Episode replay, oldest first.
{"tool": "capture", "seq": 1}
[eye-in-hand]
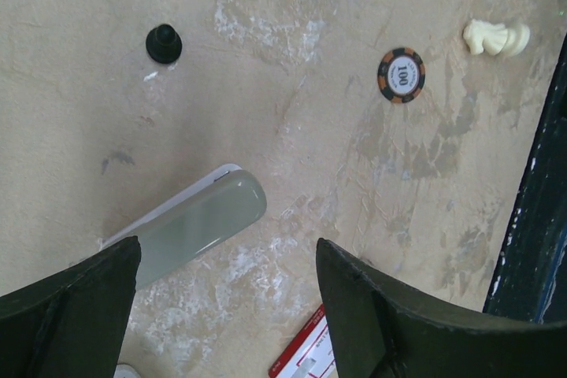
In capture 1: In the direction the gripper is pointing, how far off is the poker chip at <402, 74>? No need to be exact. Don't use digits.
fifteen centimetres
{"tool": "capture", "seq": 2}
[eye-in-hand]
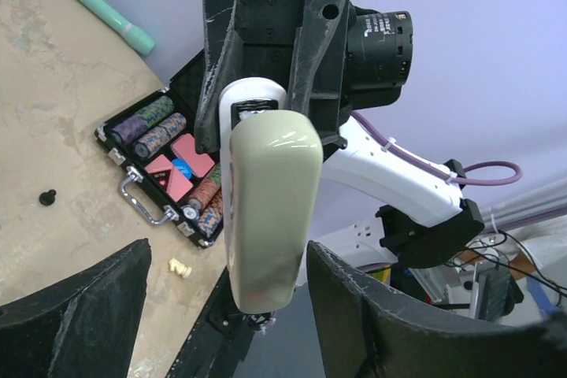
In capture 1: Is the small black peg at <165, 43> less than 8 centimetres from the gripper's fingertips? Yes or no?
no
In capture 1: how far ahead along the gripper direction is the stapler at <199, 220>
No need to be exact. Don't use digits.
three centimetres
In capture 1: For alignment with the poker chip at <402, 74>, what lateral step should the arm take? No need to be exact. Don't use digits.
right twelve centimetres
